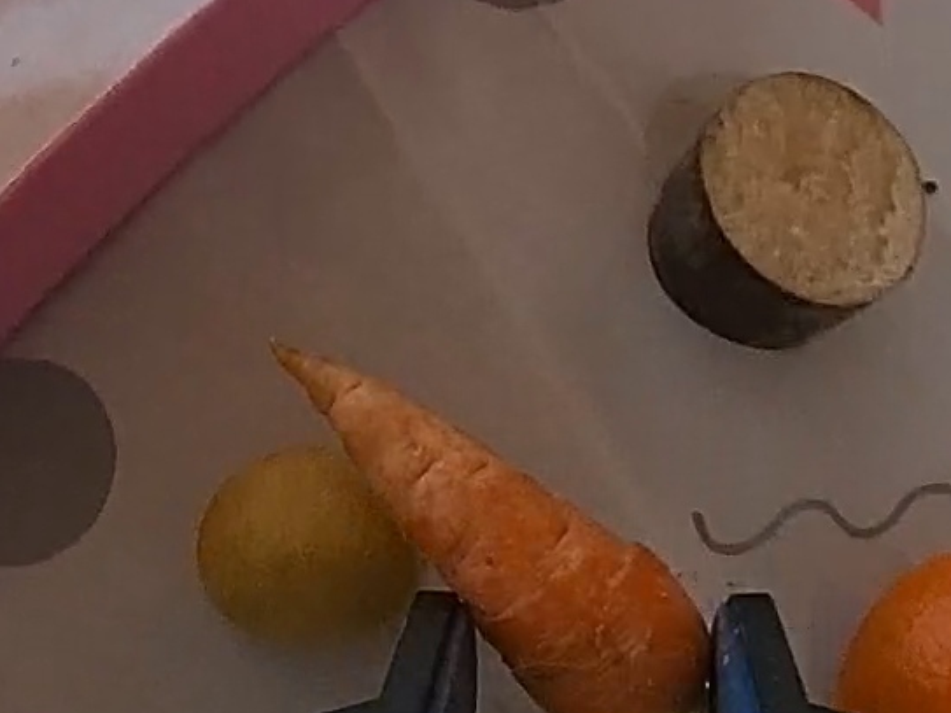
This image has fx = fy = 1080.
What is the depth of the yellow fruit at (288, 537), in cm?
13.6
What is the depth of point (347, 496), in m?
0.13
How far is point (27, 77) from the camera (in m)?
0.16
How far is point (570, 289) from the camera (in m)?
0.17
